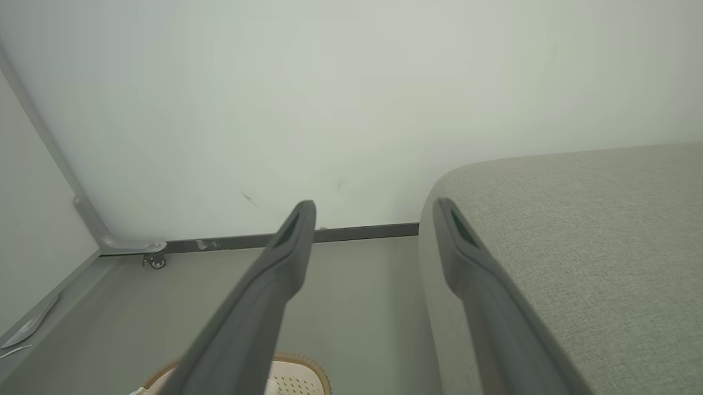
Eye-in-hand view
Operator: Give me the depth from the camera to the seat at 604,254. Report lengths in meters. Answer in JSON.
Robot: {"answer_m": 0.265}
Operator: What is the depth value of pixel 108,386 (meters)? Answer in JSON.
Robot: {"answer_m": 0.601}
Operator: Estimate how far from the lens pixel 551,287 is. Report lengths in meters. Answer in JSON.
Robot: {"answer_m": 0.255}
